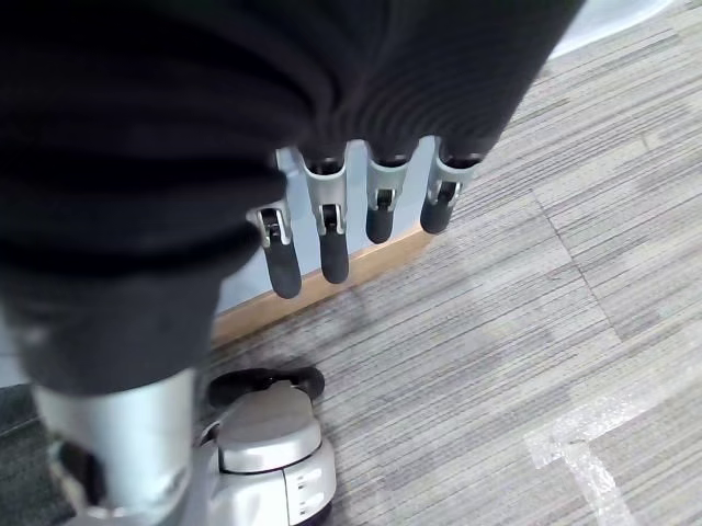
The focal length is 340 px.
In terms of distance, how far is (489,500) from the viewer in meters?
0.574

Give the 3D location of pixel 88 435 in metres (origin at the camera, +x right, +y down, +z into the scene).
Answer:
(-0.048, 0.031, 0.069)

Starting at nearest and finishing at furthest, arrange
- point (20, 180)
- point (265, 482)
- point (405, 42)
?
point (20, 180), point (405, 42), point (265, 482)

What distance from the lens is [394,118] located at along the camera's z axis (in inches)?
3.28

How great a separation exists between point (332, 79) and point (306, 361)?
1.890ft

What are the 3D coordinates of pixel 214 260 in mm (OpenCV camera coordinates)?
(-23, -4, 68)

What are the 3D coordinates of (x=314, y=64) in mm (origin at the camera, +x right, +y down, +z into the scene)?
(-3, -40, 65)

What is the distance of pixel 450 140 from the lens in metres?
0.099

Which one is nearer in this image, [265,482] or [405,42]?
[405,42]

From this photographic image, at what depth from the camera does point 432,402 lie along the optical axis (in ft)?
1.962

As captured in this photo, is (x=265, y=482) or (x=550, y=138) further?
(x=550, y=138)

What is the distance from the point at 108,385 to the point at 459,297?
0.615 m

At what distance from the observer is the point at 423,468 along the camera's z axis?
0.583m

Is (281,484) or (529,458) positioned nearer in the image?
(281,484)

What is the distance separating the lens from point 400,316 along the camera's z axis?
61.9 centimetres

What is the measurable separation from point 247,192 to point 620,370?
0.745 meters

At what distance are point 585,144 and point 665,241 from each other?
0.221 metres

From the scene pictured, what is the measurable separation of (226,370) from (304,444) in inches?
15.30

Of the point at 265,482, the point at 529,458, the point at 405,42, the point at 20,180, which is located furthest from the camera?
the point at 529,458

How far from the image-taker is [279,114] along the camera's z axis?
6.5 cm

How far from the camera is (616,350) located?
0.595 metres

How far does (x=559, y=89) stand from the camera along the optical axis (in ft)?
2.173

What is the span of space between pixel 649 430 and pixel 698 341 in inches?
6.76
